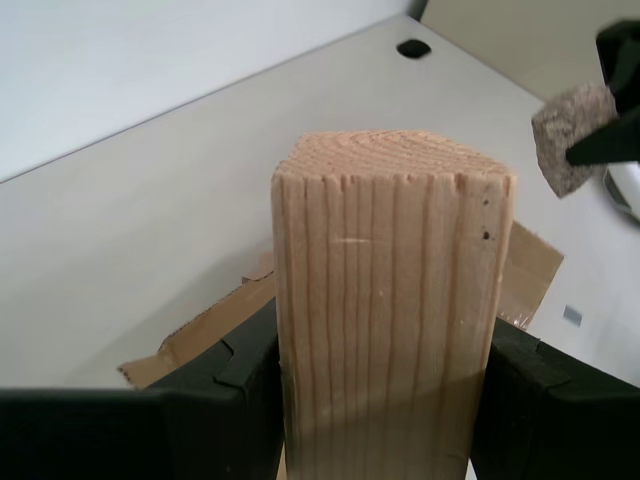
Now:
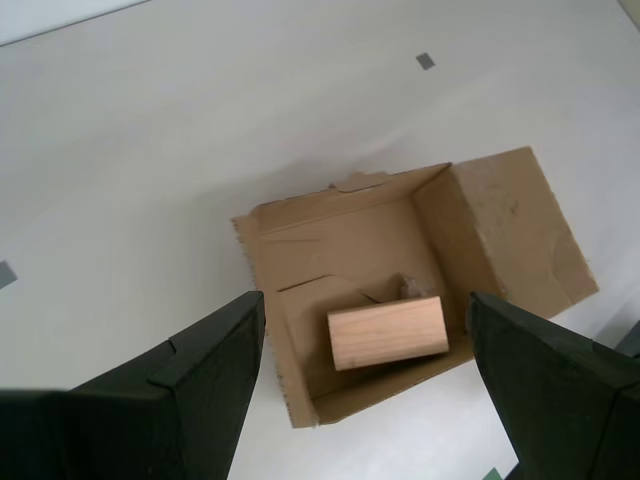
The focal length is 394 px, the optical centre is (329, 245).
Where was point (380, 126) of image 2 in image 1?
hidden
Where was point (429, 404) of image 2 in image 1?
out of view
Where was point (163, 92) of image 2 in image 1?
[81, 240]
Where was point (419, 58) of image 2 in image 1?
hidden
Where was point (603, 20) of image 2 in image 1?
[502, 94]
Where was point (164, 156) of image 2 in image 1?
[85, 309]
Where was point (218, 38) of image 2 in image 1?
[139, 176]
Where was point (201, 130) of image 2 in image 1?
[128, 270]
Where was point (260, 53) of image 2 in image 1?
[186, 181]
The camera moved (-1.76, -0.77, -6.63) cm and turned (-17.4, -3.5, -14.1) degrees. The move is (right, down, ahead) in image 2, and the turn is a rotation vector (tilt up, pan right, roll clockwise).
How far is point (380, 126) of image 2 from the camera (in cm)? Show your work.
Match in image 1: hidden, so can't triangulate
Estimated depth ~ 54.7 cm
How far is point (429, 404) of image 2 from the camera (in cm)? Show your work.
Match in image 1: out of view, so can't triangulate
Estimated depth ~ 47.1 cm
